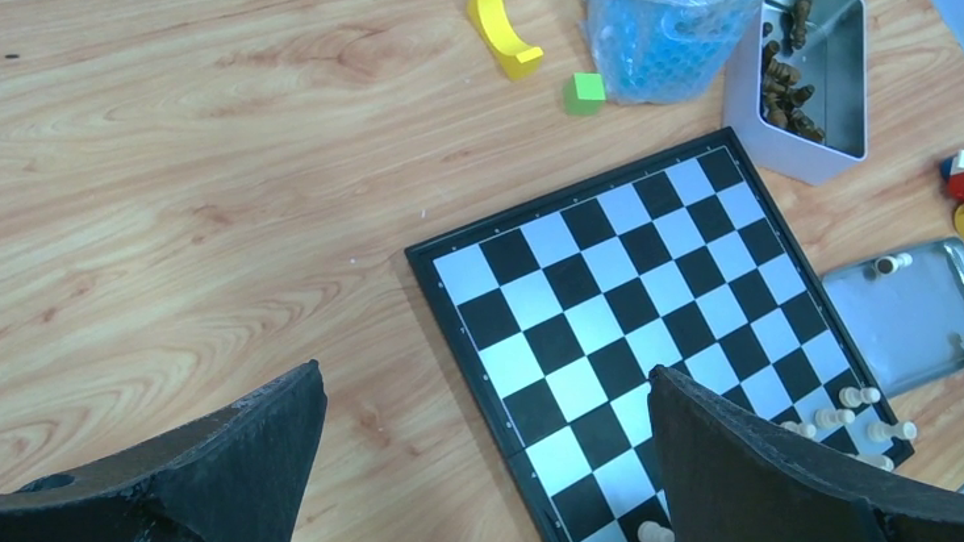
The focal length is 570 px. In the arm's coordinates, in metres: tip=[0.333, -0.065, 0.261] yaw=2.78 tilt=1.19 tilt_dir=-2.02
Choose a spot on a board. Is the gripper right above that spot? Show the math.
Board: at (642, 271)
Going straight down, the gripper lands at: (404, 439)
Gap right in the image ~ 0.173 m
Gap up in the image ~ 0.130 m
Image right, in the arm's axes = (cos(yaw), sin(yaw)) = (cos(2.78), sin(2.78)) = (-0.935, 0.354)
Image up, in the arm's axes = (-sin(yaw), cos(yaw)) = (-0.354, -0.935)
Move = gap right * image right + gap up * image up = 0.173 * (-0.935, 0.354) + 0.130 * (-0.354, -0.935) = (-0.208, -0.060) m
New position = tip + move = (0.333, -0.065) + (-0.208, -0.060) = (0.125, -0.125) m
Length of the move = sqrt((-0.208)**2 + (-0.060)**2) = 0.216 m
Lined up (within 0.02 m)? 0.216 >= 0.02, so no
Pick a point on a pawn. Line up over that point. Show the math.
Pawn: at (654, 534)
Going straight down, the gripper lands at: (404, 439)
Gap right in the image ~ 0.168 m
Gap up in the image ~ -0.060 m
Image right, in the arm's axes = (cos(yaw), sin(yaw)) = (cos(2.78), sin(2.78)) = (-0.935, 0.354)
Image up, in the arm's axes = (-sin(yaw), cos(yaw)) = (-0.354, -0.935)
Move = gap right * image right + gap up * image up = 0.168 * (-0.935, 0.354) + (-0.060) * (-0.354, -0.935) = (-0.136, 0.116) m
New position = tip + move = (0.333, -0.065) + (-0.136, 0.116) = (0.197, 0.051) m
Length of the move = sqrt((-0.136)**2 + 0.116**2) = 0.179 m
Lined up before the move (within 0.02 m)? 0.179 >= 0.02, so no
